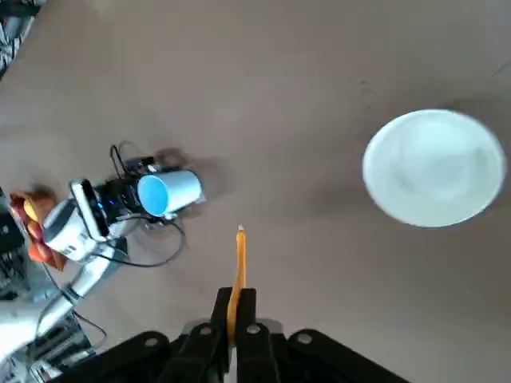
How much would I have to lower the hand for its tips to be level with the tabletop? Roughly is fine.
Roughly 0.28 m.
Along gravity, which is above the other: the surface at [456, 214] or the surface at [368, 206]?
The surface at [456, 214].
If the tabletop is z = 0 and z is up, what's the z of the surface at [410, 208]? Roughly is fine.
Roughly 0.03 m.
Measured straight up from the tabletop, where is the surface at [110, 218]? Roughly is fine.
Roughly 0.11 m.
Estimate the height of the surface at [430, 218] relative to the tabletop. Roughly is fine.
Roughly 0.04 m.
